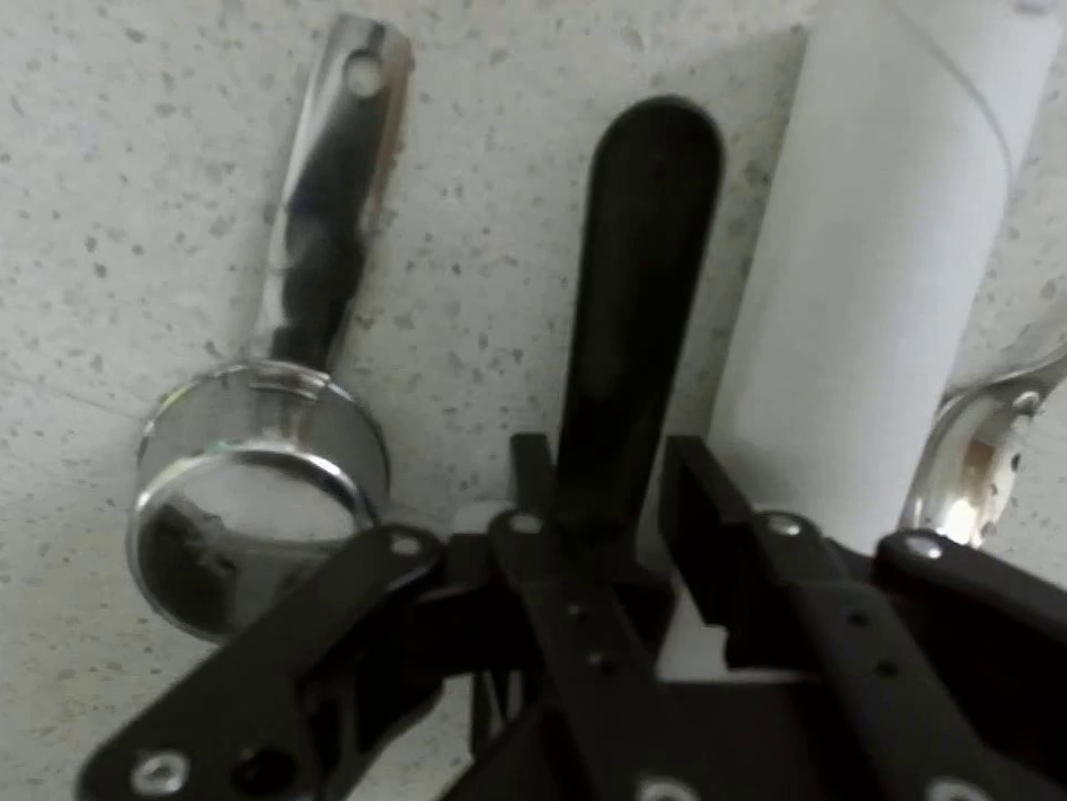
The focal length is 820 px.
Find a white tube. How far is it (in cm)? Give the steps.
Pixel: (863, 268)
Edge pixels: (764, 215), (980, 283)
Apparent size = √((980 - 764)² + (283 - 215)²) = 226 px
Actual size ≈ 4.2 cm
Distance = focal length · actual size / apparent size = 820 · 4.2 / 226 = 15.2 cm
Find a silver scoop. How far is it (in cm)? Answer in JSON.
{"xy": [259, 495], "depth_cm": 14.7}
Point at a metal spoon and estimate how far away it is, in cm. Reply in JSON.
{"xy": [974, 456], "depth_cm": 20.4}
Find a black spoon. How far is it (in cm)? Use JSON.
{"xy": [647, 268], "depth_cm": 16.0}
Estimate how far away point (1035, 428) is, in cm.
22.1
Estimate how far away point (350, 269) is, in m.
0.165
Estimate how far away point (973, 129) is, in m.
0.146
